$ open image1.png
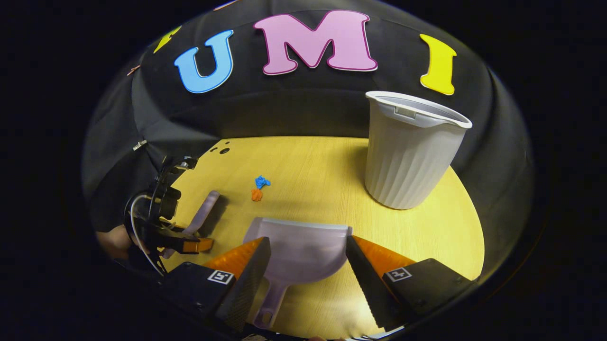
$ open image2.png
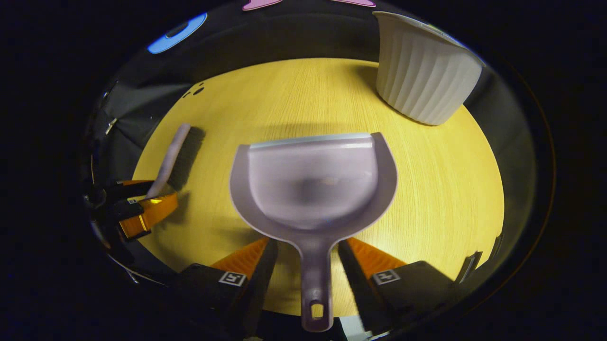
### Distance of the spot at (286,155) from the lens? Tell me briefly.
The estimated depth of the spot at (286,155) from the camera is 19.2cm.

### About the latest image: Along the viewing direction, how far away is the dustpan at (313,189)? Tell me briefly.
The z-distance from the camera to the dustpan at (313,189) is 18.2cm.

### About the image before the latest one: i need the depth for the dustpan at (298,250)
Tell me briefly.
The distance from the camera to the dustpan at (298,250) is 25.5cm.

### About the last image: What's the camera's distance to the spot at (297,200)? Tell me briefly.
From the lens, the spot at (297,200) is about 18.1cm away.

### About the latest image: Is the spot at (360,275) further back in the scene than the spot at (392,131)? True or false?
false

